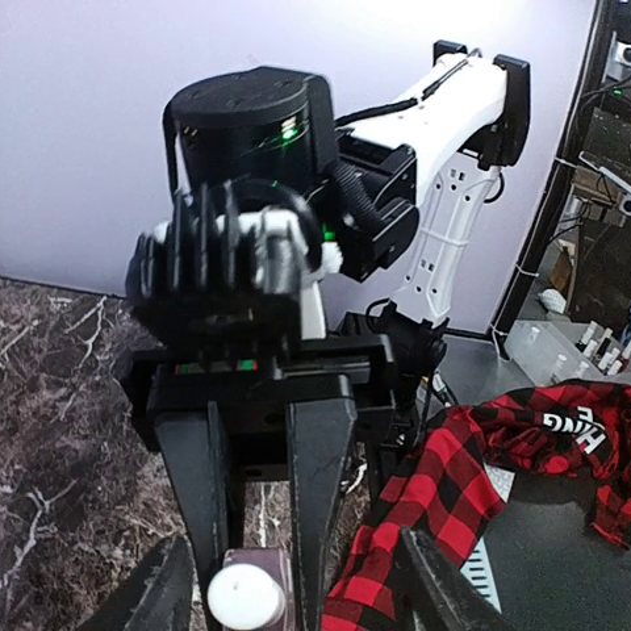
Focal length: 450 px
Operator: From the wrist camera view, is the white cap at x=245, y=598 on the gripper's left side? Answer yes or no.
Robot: Yes
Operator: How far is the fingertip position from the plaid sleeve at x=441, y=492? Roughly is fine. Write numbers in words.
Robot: Forty centimetres
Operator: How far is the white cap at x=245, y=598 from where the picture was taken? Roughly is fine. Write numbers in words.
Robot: Eight centimetres
